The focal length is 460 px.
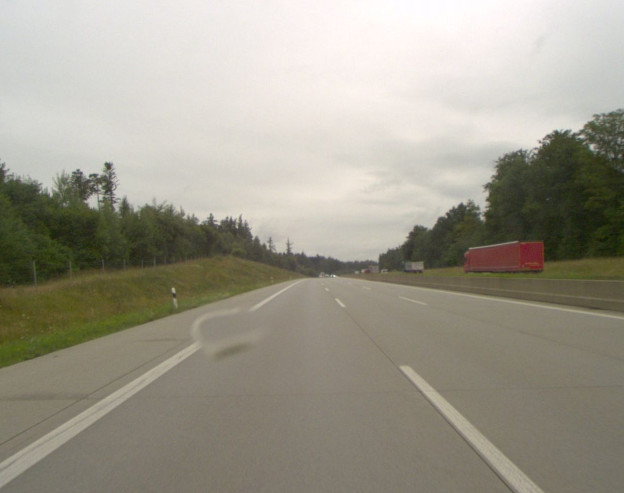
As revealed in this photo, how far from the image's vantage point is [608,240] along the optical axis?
74366mm

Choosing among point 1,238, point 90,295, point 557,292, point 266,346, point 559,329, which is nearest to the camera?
point 266,346

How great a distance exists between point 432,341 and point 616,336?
4065 millimetres

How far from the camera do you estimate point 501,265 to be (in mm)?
52520

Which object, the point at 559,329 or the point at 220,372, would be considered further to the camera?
the point at 559,329

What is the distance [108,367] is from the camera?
26.9 ft

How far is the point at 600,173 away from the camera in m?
79.1

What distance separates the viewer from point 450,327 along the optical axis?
491 inches

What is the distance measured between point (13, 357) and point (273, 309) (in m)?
11.6

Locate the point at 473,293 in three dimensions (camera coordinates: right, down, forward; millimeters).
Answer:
(9615, 2874, 27397)

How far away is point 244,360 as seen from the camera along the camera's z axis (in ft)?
28.3

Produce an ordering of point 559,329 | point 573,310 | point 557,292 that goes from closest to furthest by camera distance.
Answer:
point 559,329, point 573,310, point 557,292

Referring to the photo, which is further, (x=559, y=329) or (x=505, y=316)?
(x=505, y=316)

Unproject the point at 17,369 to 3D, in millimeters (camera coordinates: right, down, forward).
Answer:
(-5487, 2299, 8205)

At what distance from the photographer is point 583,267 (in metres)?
55.6

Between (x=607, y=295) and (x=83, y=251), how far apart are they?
48807 millimetres

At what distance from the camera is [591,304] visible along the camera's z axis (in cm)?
1619

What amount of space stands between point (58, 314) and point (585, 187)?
3440 inches

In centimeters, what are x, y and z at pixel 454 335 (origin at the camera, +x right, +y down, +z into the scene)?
(338, 217, 1087)

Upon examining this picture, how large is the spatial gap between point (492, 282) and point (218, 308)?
48.8ft

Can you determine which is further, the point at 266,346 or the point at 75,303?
the point at 75,303

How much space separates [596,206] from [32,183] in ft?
257

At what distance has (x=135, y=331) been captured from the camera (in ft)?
44.0
